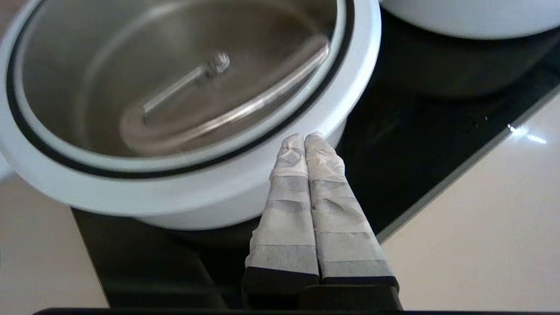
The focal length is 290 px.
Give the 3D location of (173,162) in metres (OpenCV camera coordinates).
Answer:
(-0.071, 0.003, 0.194)

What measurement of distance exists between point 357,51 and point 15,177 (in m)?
0.403

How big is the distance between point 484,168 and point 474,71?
5.30 inches

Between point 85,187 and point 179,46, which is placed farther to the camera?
point 179,46

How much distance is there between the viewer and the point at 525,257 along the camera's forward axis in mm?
268

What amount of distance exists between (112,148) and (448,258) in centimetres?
35.9

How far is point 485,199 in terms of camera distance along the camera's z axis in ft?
0.967

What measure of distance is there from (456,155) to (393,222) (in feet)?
0.358

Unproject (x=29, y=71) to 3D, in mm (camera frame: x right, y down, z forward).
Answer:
(-228, -78, 262)

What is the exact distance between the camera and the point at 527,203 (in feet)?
0.953

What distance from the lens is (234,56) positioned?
377mm

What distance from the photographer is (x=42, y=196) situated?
1.073ft

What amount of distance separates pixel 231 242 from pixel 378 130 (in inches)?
8.14

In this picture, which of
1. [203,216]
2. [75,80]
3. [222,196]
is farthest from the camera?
[75,80]

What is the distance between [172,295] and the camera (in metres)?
0.274

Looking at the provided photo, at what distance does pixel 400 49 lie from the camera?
0.386 meters

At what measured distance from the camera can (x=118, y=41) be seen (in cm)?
36.7

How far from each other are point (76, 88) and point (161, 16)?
14.8 cm

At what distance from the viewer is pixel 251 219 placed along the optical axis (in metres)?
0.300

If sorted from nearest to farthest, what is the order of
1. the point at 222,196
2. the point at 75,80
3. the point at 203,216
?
1. the point at 222,196
2. the point at 203,216
3. the point at 75,80

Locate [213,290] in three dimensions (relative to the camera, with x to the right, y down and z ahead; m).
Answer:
(-0.063, 0.127, 0.274)

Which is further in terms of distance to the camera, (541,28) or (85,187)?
(541,28)

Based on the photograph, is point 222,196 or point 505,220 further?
point 505,220
